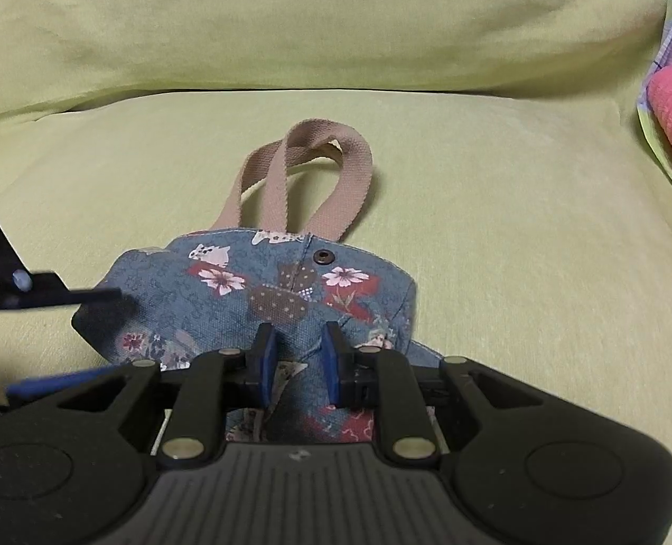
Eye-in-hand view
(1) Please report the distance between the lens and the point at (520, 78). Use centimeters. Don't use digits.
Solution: Forty-two centimetres
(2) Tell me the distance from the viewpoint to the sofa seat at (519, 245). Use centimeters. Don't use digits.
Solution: Twenty-six centimetres
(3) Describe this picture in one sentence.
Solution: A black gripper with blue-tipped fingers is in front of a blue floral fabric bag with tan straps, which lies on a light green cloth-covered seat.
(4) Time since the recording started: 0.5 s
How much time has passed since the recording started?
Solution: 0.5 seconds have passed since the recording started.
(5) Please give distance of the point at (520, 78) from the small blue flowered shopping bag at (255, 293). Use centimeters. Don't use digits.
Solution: Forty-five centimetres
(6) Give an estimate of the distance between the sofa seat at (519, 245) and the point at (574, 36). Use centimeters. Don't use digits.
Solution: Thirty-one centimetres
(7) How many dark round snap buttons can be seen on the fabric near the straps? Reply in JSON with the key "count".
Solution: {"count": 1}
